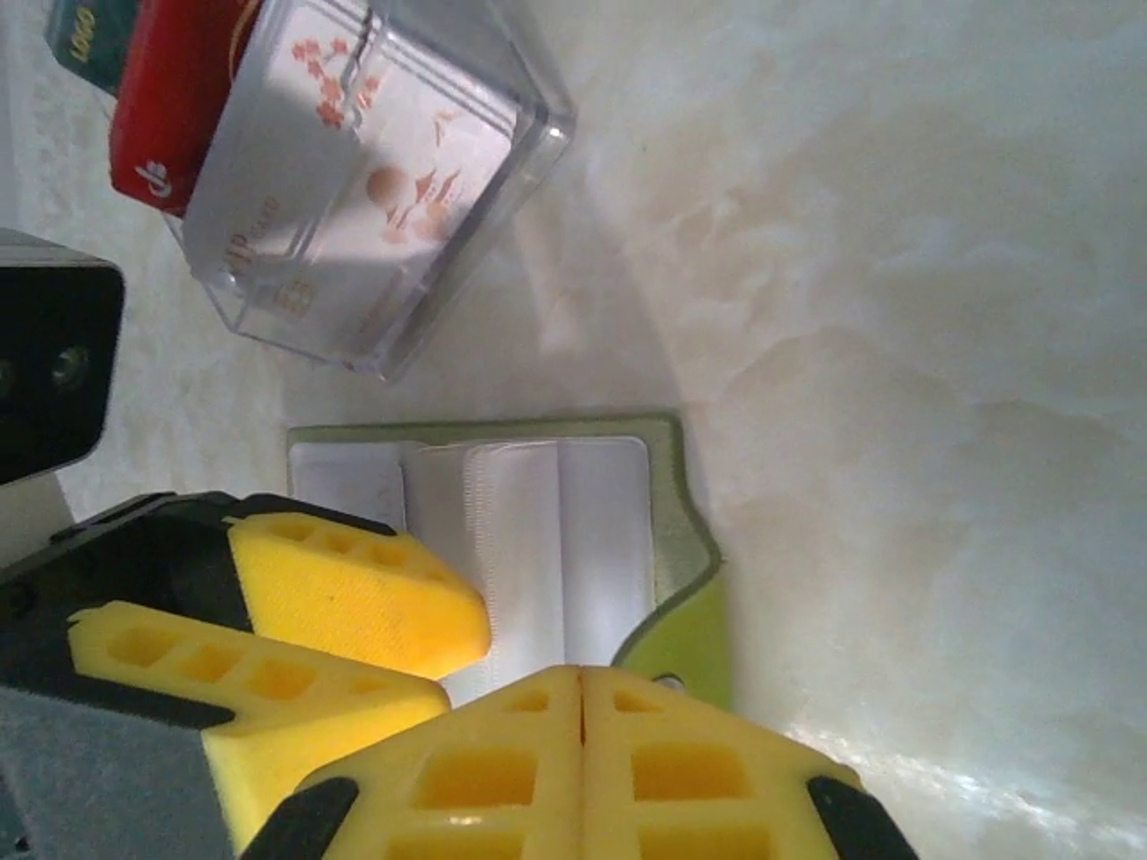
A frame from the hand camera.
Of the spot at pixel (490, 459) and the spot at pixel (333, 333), the spot at pixel (333, 333) is higher.
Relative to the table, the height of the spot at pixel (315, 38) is 0.052 m.
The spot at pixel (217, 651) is 0.085 m above the table.
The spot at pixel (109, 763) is 0.103 m above the table.
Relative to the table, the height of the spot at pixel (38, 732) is 0.110 m.
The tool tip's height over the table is 0.063 m.
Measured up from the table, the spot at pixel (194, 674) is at 0.090 m.
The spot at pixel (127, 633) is 0.096 m above the table.
